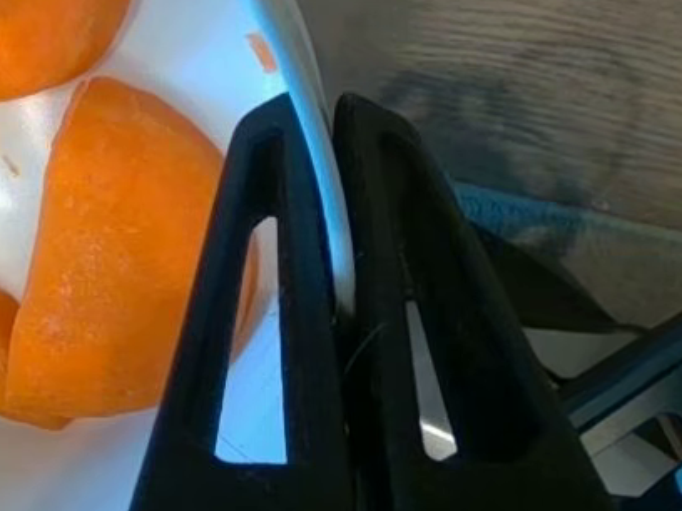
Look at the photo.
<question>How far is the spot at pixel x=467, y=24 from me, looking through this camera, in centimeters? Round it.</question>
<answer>Somewhere near 78 centimeters.</answer>
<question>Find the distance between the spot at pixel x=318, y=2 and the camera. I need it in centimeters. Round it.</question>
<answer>Roughly 77 centimeters.</answer>
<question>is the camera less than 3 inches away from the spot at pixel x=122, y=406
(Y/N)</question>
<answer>N</answer>
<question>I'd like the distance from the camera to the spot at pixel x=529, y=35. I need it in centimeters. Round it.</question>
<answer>Roughly 78 centimeters from the viewpoint.</answer>
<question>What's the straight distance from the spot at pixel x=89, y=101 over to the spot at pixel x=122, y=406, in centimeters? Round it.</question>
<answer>It comes to 5 centimeters.</answer>
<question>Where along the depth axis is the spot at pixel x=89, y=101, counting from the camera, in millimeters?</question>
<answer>Depth: 151 millimeters.</answer>
